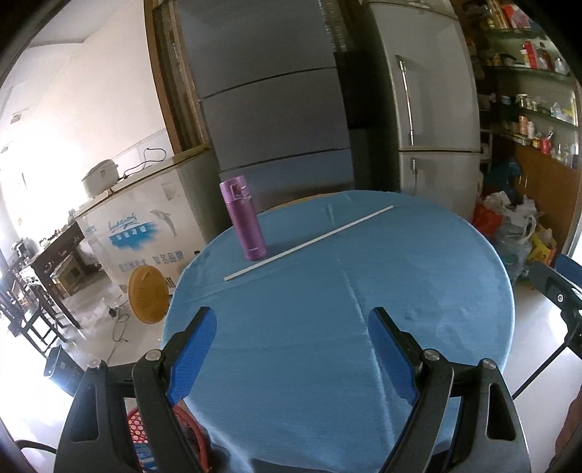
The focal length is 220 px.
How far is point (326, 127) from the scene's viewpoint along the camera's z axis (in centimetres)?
76.4

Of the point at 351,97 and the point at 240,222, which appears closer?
the point at 240,222

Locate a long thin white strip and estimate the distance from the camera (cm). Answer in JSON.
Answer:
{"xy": [309, 242], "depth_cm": 58.9}

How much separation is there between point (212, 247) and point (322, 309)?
1.421ft

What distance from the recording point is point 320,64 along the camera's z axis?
612mm

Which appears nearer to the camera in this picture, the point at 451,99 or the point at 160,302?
the point at 451,99

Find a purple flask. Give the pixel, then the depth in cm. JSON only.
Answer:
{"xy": [244, 218], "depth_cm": 51.3}

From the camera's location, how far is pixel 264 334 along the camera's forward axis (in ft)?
1.231

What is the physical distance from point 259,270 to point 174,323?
23.7cm

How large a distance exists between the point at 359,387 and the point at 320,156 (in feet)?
2.640

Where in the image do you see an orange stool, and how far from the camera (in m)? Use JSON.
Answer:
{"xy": [147, 298], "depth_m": 0.994}

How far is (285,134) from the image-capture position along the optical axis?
78.6 centimetres

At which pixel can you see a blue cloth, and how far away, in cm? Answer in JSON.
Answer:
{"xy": [418, 277], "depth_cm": 40.4}

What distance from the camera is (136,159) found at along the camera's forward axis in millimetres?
1432

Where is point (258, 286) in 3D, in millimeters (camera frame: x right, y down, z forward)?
(-72, 83, 487)

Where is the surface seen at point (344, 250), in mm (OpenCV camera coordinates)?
(131, 2, 534)

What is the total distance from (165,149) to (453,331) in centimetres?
191.4

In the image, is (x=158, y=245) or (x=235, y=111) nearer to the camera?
(x=235, y=111)

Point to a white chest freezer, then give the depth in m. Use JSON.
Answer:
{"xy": [142, 226], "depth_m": 1.079}

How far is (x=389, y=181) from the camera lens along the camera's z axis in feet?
3.537

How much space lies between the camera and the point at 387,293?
1.288 ft

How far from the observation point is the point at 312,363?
1.022ft

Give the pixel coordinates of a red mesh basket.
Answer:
[136,418]
